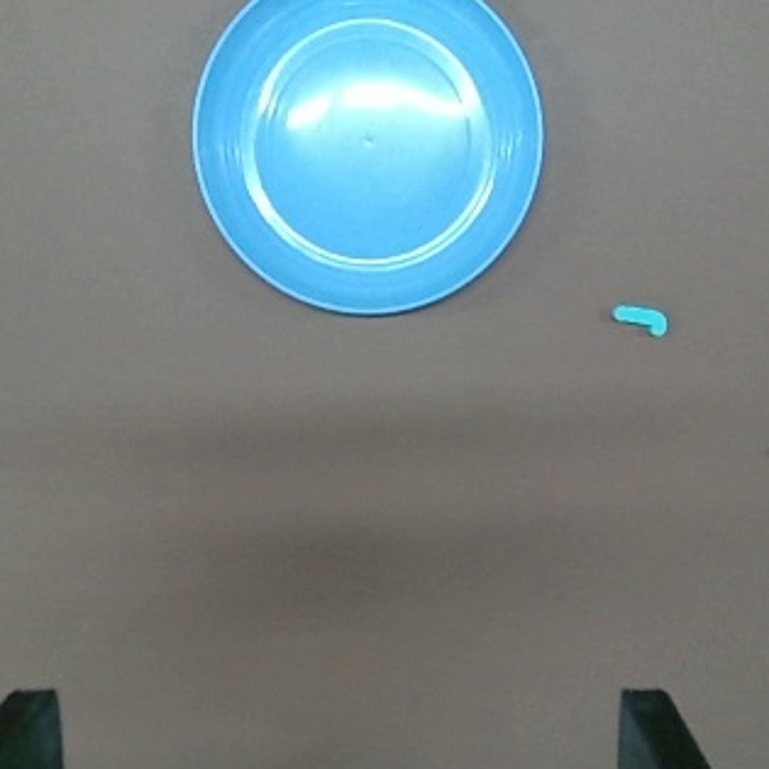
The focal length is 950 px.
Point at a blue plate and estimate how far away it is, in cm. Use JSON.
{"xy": [364, 103], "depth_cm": 54.9}
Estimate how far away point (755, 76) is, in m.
0.555
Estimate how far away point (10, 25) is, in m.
0.542
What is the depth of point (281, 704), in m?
0.604
